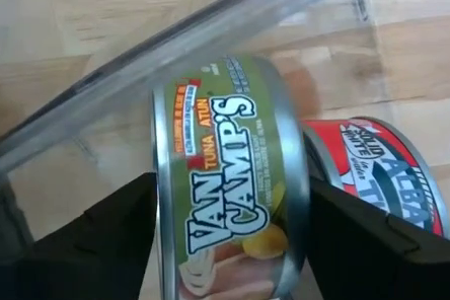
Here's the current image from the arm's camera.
viewer distance to the red-labelled can at (376,169) = 4.0 inches
side shift to align with the red-labelled can at (376,169) = right: 1.8 inches
